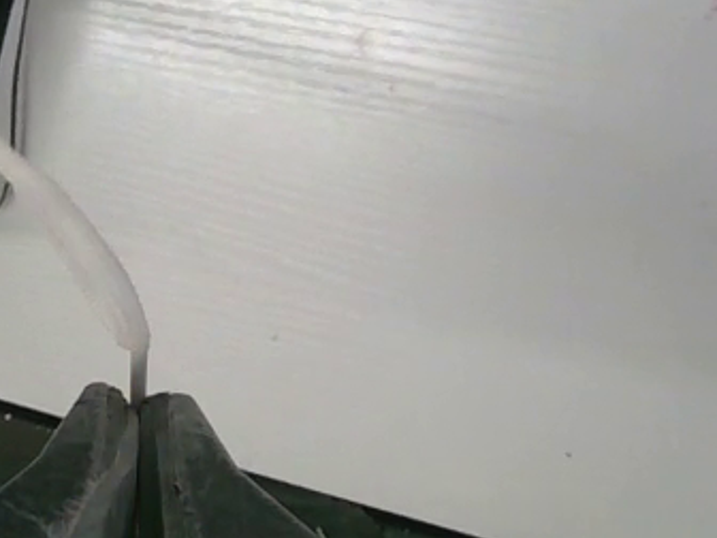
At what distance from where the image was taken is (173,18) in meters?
0.293

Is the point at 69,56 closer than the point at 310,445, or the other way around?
the point at 69,56

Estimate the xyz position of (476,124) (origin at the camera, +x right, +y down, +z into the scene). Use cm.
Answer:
(3.4, -4.4, 29.3)

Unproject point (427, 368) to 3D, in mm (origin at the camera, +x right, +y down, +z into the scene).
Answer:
(23, 35, 340)

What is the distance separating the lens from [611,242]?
30.5 centimetres

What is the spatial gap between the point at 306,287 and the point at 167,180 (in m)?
0.062

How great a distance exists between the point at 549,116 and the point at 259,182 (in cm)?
9.4

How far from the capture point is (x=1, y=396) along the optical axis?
392 mm

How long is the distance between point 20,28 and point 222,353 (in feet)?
0.467

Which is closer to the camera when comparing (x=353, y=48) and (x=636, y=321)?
(x=353, y=48)

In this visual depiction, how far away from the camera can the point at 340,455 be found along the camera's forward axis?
36.8 centimetres

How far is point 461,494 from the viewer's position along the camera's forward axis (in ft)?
1.199

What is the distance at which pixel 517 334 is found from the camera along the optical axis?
327mm

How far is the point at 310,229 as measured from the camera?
0.321 meters

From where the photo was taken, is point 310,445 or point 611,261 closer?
point 611,261

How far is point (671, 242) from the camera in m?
0.301

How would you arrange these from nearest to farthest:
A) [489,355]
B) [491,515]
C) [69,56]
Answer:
[69,56] < [489,355] < [491,515]

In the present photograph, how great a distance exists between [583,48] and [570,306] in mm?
84

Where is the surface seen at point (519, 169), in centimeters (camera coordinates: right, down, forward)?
(4.7, -3.0, 29.8)

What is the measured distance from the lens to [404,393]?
1.141 ft

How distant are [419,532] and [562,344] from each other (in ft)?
0.349

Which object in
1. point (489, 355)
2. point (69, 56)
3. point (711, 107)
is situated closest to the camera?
point (711, 107)

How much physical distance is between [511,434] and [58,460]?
265 millimetres
